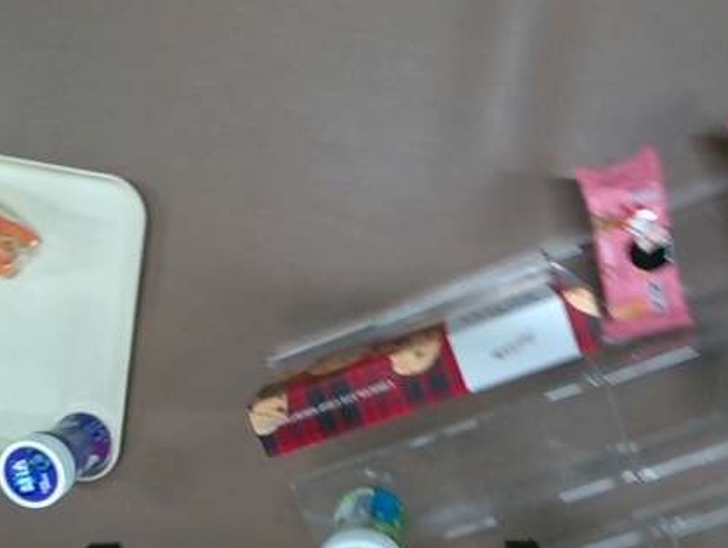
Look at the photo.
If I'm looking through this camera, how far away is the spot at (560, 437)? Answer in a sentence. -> Along the camera's viewing axis, the spot at (560, 437) is 53.4 centimeters out.
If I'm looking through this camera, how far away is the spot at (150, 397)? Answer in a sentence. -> Along the camera's viewing axis, the spot at (150, 397) is 57.2 centimeters out.
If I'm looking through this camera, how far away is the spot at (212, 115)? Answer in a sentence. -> Along the camera's viewing axis, the spot at (212, 115) is 54.5 centimeters out.
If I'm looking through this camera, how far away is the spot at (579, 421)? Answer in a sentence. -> Along the camera's viewing axis, the spot at (579, 421) is 53.1 centimeters out.
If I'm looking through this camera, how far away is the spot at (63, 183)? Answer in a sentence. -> Along the camera's viewing axis, the spot at (63, 183) is 56.1 centimeters out.
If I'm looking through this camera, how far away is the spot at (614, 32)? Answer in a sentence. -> Along the camera's viewing axis, the spot at (614, 32) is 50.7 centimeters out.
